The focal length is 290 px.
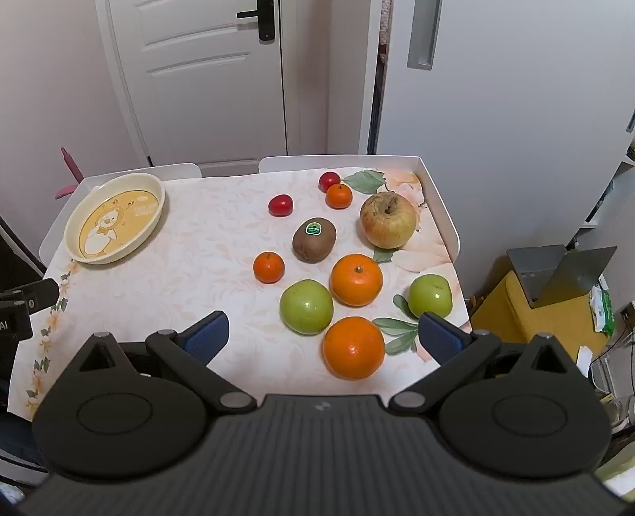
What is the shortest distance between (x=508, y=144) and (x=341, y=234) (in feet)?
1.53

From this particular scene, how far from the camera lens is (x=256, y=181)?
18.88 inches

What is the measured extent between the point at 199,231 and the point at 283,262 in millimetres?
148

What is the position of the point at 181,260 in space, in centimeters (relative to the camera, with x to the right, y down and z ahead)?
(-19.0, 2.4, 37.1)

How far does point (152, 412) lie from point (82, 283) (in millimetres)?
436

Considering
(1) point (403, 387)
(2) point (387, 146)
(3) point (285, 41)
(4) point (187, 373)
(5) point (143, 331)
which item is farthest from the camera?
(3) point (285, 41)

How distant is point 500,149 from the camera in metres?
0.55

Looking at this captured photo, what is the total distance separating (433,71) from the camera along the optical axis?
42.4 centimetres

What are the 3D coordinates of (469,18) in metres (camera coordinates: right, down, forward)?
(0.247, -0.374, 0.339)

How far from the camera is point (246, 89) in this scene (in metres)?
1.16

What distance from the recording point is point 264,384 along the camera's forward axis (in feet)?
0.89

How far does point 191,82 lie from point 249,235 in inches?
43.47

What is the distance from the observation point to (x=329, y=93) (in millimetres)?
1140

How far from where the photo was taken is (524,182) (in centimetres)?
62.7

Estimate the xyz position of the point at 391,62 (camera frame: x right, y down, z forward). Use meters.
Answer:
(0.116, -0.297, 0.414)

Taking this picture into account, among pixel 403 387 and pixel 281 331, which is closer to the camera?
pixel 403 387

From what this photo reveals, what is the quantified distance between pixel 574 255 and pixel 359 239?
59.2cm

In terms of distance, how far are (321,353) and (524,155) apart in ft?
2.11

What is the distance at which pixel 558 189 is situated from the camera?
651 mm

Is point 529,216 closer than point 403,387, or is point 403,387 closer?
point 403,387

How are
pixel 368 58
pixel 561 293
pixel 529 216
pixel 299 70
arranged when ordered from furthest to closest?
pixel 299 70 → pixel 529 216 → pixel 561 293 → pixel 368 58

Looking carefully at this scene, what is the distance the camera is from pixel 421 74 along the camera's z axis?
42.9 cm

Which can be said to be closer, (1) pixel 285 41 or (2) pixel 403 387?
(2) pixel 403 387
